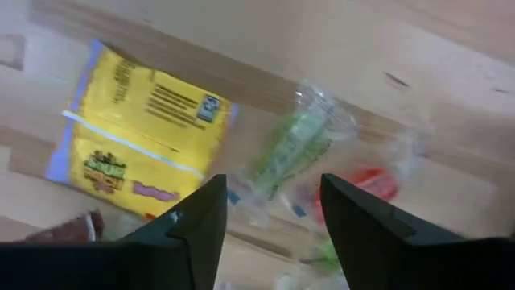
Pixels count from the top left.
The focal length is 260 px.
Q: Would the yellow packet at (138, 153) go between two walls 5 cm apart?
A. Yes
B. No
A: B.
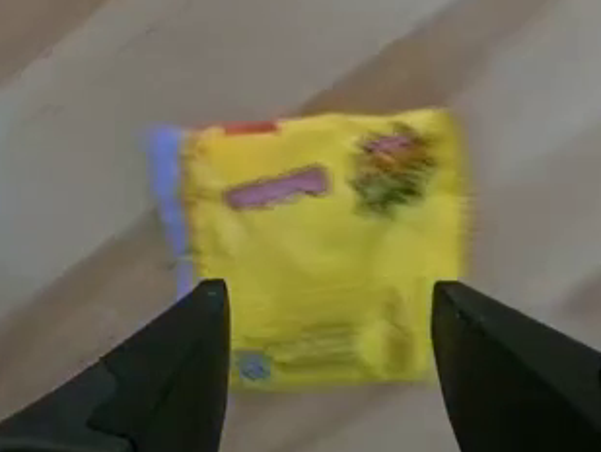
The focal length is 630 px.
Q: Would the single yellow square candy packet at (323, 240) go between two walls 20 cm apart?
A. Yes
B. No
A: A.
